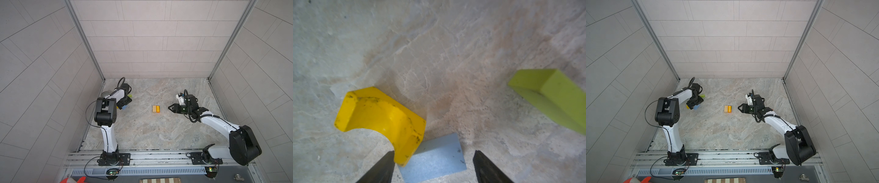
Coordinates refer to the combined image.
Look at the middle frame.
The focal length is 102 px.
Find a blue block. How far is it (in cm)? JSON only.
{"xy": [435, 156], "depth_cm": 9.2}
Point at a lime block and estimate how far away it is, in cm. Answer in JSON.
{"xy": [552, 98], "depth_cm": 6.3}
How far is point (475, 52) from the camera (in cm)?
8.6
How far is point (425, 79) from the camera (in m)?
0.09
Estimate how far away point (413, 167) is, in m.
0.10
